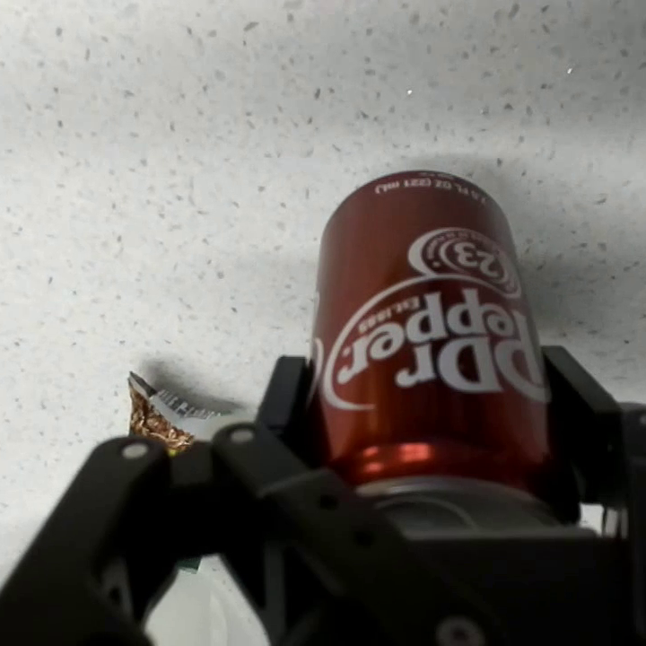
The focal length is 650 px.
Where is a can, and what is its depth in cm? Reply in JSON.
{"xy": [429, 396], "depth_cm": 13.0}
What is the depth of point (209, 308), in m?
0.266
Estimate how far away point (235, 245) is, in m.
0.248
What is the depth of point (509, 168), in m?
0.215
